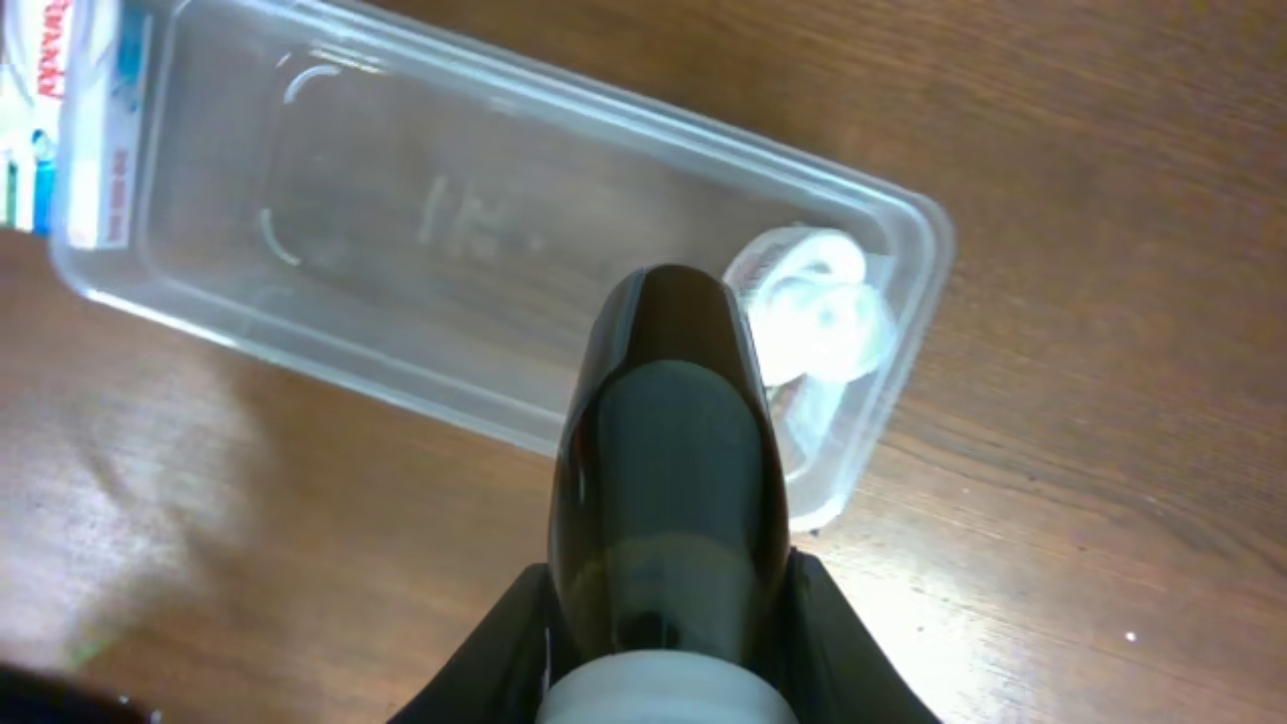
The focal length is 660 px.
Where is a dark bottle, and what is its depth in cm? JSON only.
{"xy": [668, 523], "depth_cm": 8.2}
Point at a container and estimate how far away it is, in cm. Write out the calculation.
Pixel: (364, 198)
Endpoints: (422, 411), (538, 62)
Size in pixels = √((538 − 422)² + (411 − 62)²) = 368 px
Physical size ≈ 19.1 cm
Distance = focal length × physical size ÷ size in pixels = 660 × 19.1 ÷ 368 = 34.3 cm
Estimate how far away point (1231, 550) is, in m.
0.346
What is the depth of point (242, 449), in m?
0.370
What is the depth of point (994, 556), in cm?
35.5
